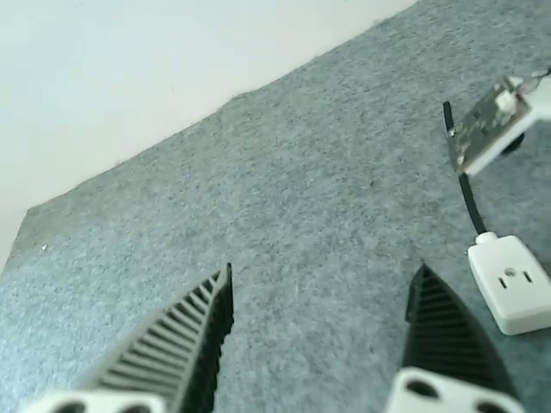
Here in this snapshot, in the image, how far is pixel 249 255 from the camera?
296mm

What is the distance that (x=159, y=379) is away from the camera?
8.0 cm

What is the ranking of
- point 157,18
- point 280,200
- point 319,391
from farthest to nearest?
point 157,18
point 280,200
point 319,391

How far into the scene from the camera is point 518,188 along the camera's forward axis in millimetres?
235

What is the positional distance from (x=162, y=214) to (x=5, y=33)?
0.303 meters

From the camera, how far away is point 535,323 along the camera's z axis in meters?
0.186

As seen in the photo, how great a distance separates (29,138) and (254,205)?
41.1cm

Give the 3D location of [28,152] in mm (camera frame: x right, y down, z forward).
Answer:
(-359, -80, 572)

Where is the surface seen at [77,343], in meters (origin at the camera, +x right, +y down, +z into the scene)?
(-0.163, 0.113, 0.323)

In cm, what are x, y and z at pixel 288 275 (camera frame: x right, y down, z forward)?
(1.1, 4.8, 27.1)

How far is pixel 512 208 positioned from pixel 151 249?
11.02 inches

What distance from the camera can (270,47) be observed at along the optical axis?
457mm

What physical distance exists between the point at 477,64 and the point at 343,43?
7.09 inches

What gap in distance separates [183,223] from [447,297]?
27.8cm

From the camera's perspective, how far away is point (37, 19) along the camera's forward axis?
0.435 meters

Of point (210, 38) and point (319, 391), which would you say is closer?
point (319, 391)

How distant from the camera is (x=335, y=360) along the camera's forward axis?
0.226m

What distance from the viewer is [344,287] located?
24.8 centimetres

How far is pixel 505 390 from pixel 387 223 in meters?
0.189

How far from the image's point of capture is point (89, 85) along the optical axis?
0.494 m

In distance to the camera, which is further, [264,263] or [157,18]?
[157,18]

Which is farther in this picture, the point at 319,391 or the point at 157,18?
the point at 157,18

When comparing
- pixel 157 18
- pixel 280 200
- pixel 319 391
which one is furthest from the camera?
pixel 157 18
